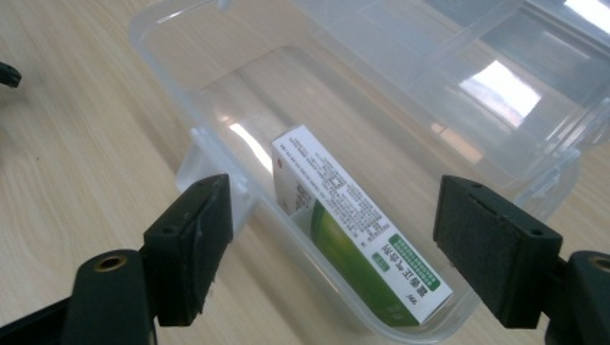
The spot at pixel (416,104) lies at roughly 36 centimeters from the camera.
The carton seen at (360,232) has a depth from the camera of 18 centimeters.
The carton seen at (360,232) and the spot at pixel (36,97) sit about 38 centimeters from each other.
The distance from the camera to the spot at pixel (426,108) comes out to 36 centimeters.
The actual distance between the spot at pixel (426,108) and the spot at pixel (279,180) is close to 22 centimeters.
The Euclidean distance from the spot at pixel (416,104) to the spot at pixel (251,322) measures 29 centimeters.
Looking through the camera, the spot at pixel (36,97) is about 34 centimeters away.
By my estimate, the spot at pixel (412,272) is 17 centimeters from the camera.
